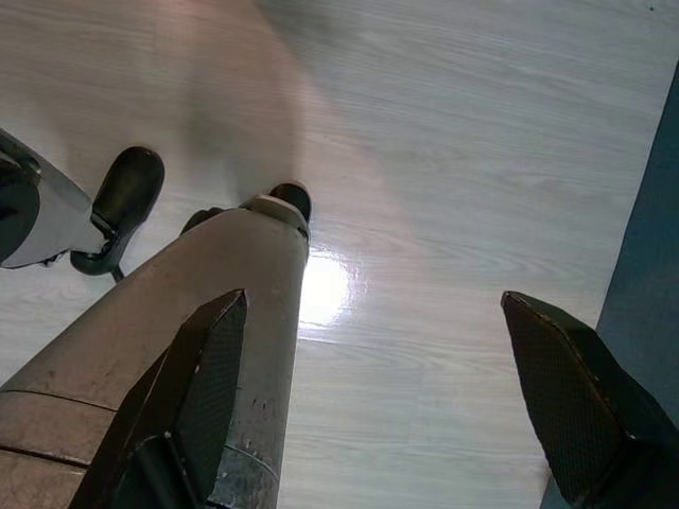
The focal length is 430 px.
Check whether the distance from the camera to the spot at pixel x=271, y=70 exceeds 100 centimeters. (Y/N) N
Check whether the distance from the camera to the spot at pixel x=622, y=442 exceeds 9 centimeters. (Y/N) N
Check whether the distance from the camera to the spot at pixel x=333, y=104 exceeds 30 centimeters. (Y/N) Y
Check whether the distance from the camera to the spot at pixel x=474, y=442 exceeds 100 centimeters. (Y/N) N
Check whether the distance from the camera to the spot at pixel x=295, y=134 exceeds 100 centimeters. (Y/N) N
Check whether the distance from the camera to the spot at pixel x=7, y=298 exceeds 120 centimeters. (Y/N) N
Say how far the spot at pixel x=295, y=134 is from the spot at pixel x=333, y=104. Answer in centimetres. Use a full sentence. In the real scene, the spot at pixel x=295, y=134 and the spot at pixel x=333, y=104 are separated by 6.5 centimeters, point to point.
